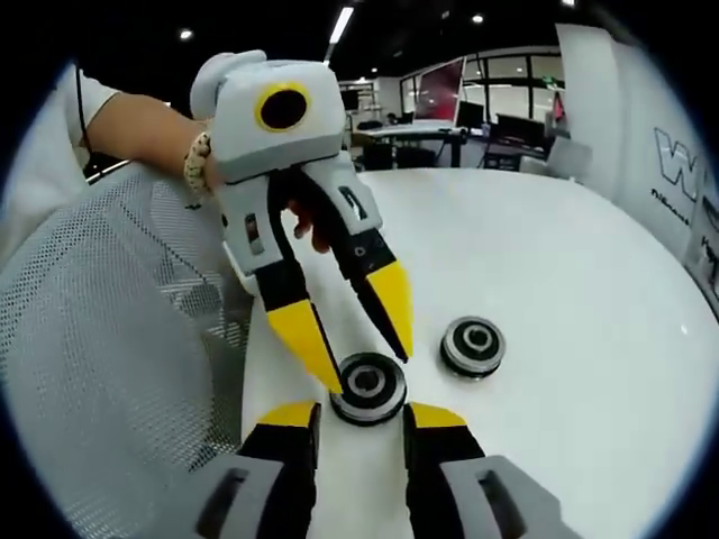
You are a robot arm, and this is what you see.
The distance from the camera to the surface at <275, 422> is 79 millimeters.
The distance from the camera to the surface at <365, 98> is 3359 millimeters.
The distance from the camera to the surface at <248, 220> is 110 millimeters.
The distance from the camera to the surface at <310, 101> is 88 millimeters.
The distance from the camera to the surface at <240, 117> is 79 millimeters.
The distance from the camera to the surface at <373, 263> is 118 millimeters.
